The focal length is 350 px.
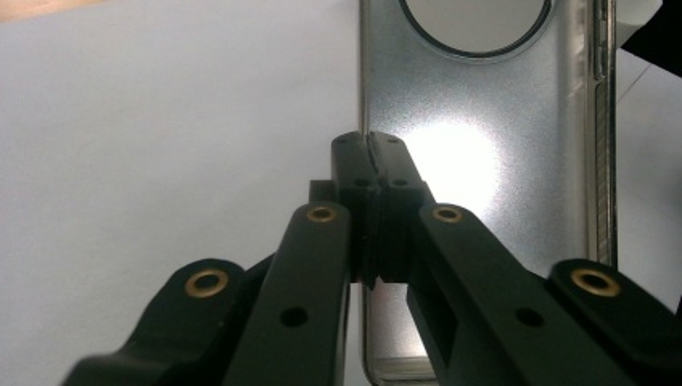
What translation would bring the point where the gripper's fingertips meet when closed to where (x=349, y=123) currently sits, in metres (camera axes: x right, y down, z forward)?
(0.002, -0.053, 0.177)

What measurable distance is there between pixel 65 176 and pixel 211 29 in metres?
0.188

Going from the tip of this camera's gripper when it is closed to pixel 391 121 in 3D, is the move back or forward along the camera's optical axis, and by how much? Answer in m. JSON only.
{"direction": "forward", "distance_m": 0.034}

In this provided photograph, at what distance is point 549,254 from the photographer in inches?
5.30

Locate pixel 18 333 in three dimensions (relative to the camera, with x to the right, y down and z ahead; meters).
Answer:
(-0.152, 0.066, 0.164)

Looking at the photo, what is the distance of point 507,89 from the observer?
0.141m

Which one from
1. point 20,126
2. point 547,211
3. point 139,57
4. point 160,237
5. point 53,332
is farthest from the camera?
point 139,57

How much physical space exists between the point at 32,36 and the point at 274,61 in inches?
7.53

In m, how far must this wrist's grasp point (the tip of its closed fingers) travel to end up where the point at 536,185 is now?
0.076

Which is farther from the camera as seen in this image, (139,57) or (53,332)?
(139,57)

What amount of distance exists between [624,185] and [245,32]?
36.6 cm

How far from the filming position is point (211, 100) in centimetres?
27.3

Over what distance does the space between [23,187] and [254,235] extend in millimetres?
139

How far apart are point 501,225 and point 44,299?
0.219 metres

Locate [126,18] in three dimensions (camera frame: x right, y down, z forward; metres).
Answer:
(-0.195, -0.158, 0.313)

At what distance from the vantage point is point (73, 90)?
0.834ft

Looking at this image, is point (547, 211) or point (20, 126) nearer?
point (547, 211)

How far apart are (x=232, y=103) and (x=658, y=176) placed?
377 mm

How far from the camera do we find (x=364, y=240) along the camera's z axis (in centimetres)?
8.9

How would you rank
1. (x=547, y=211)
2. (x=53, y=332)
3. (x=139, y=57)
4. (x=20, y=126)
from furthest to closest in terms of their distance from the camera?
(x=139, y=57) → (x=20, y=126) → (x=53, y=332) → (x=547, y=211)

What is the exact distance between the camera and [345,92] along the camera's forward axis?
306 millimetres

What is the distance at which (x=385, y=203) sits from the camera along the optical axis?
8.8cm

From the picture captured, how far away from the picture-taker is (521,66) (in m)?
0.141

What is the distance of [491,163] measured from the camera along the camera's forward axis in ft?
0.455

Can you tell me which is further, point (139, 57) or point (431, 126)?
point (139, 57)

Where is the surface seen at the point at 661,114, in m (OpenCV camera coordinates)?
(0.342, -0.084, 0.369)

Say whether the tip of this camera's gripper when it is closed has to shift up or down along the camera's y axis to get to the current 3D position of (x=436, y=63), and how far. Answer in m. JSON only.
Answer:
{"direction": "up", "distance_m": 0.049}
